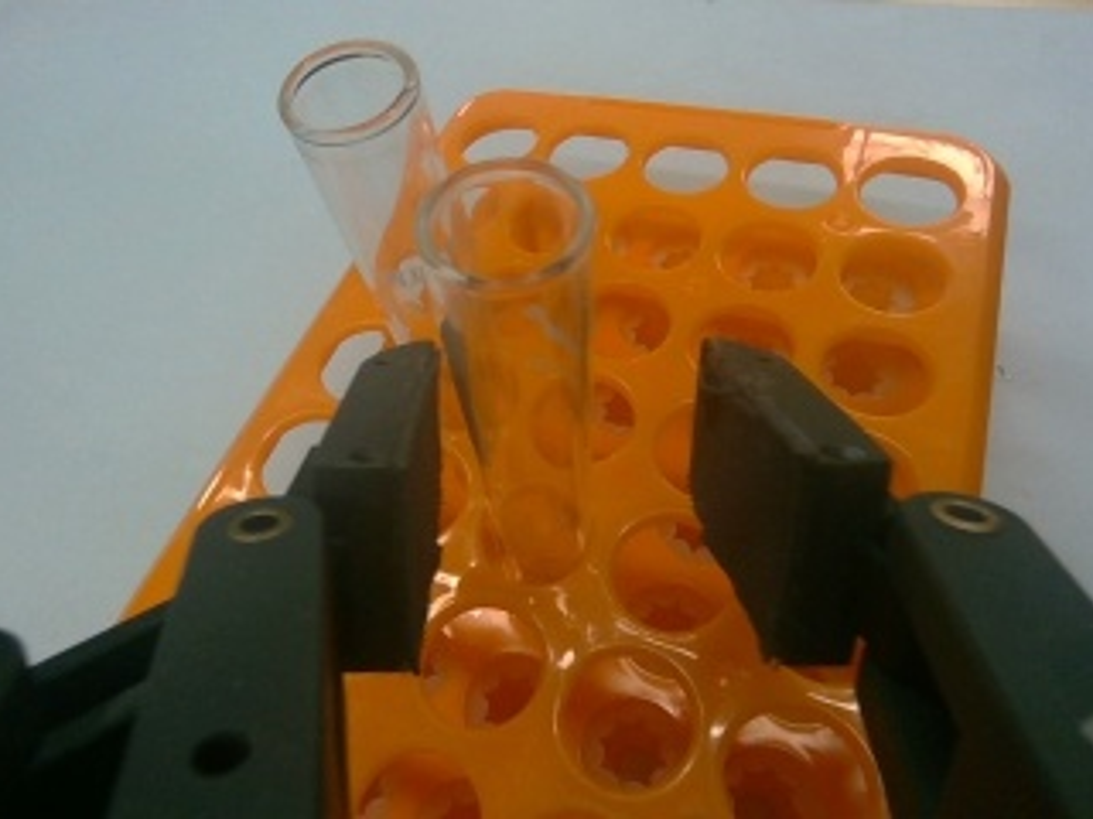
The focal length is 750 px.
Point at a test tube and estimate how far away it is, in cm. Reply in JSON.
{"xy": [353, 100], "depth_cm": 8.2}
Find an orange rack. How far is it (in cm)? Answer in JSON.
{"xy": [800, 240], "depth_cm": 14.5}
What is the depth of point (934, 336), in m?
0.127
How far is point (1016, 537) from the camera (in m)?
0.067
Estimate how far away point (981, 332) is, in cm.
12.6
